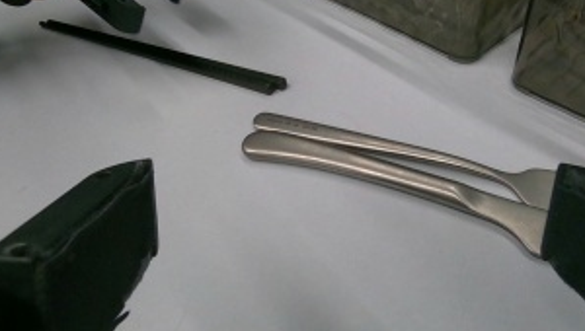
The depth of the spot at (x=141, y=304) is 0.174 m.
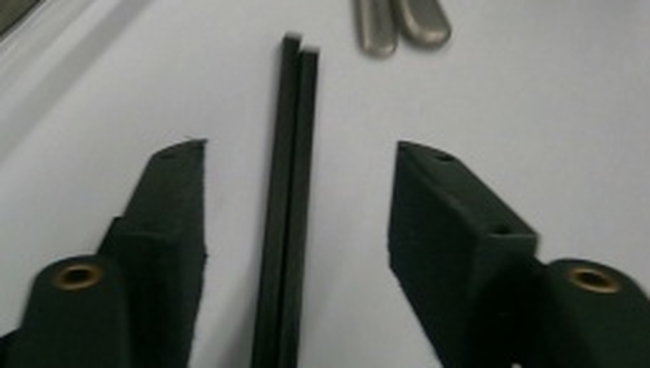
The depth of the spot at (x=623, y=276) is 0.074 m.
